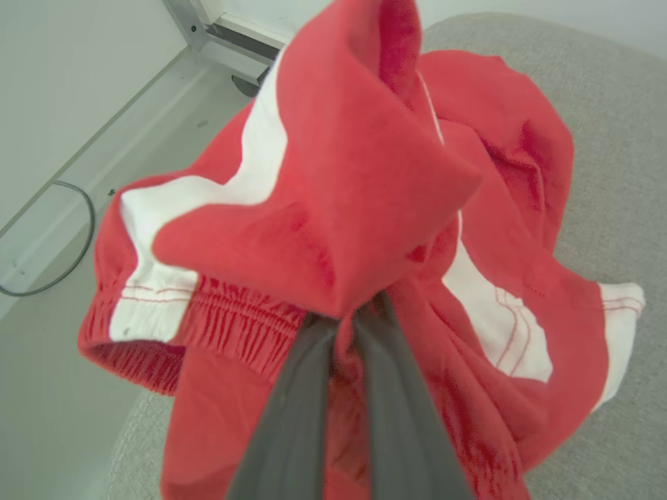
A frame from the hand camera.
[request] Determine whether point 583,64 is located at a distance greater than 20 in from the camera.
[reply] No
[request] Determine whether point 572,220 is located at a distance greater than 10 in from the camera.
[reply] No
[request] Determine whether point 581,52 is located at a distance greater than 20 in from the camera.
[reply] No
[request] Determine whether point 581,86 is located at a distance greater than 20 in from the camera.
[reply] No
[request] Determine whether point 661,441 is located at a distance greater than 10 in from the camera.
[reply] No
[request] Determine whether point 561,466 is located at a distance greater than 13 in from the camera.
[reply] No
